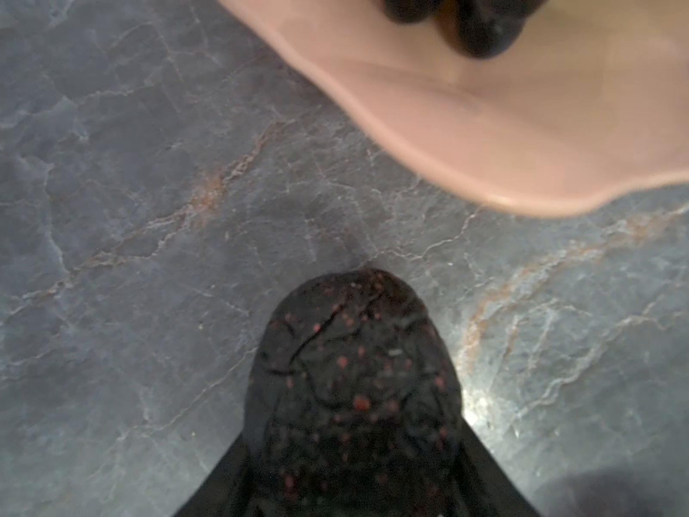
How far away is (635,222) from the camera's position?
0.356ft

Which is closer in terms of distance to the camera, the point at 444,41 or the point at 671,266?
the point at 444,41

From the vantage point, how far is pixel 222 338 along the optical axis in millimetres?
114

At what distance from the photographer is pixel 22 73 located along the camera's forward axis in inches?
4.40

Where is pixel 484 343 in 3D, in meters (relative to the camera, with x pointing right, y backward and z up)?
(0.054, -0.112, -0.030)

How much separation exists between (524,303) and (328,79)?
10.4 cm

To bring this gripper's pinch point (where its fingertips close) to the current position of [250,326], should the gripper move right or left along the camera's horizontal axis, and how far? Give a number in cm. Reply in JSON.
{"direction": "left", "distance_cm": 3.7}

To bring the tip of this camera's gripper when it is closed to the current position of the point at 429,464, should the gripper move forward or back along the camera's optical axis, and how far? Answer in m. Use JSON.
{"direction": "back", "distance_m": 0.034}

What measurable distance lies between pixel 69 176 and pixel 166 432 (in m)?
0.100

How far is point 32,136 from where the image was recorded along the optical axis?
113 millimetres

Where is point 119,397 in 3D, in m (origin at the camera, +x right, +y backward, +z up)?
(-0.089, -0.116, -0.051)

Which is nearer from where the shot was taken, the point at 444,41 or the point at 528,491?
the point at 444,41

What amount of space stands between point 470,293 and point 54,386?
16.6 cm

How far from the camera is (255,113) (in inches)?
4.34

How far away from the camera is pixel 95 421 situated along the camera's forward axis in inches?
4.59

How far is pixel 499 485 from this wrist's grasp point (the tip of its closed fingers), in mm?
46

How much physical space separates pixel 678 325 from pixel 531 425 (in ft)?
0.217

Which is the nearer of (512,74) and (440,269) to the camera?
(512,74)

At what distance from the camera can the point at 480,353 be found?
0.112 metres

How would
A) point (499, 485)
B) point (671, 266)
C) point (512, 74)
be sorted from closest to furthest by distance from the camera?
point (499, 485) < point (512, 74) < point (671, 266)

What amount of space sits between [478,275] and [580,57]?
0.071m

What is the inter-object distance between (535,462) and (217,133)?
17.0 centimetres

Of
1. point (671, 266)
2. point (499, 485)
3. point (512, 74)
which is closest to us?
point (499, 485)

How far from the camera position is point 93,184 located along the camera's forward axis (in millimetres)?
113

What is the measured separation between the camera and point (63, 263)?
11.4 centimetres

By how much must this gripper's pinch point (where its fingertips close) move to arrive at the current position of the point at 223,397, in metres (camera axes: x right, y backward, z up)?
(-0.048, -0.020, -0.001)

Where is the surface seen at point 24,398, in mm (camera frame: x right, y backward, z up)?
(-127, -117, -52)
